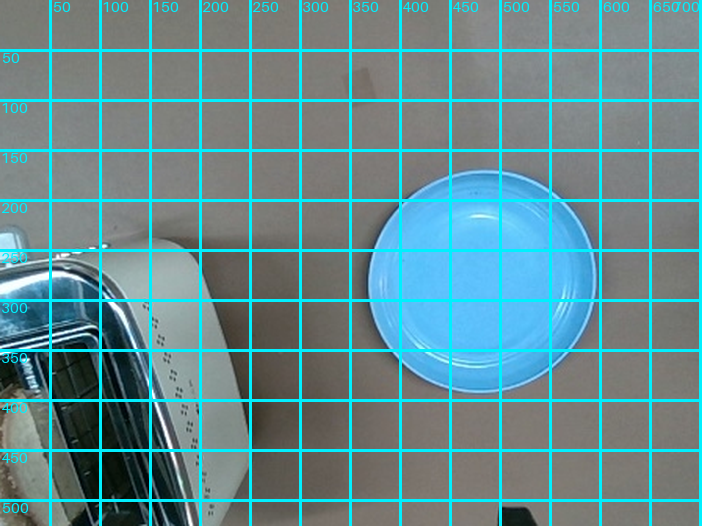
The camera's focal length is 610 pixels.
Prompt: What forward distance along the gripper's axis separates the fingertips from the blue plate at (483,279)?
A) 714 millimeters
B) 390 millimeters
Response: B)

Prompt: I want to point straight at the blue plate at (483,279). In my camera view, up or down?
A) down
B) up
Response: B)

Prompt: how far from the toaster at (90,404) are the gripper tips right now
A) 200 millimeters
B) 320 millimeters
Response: B)

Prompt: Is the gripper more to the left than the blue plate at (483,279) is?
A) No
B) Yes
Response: B)

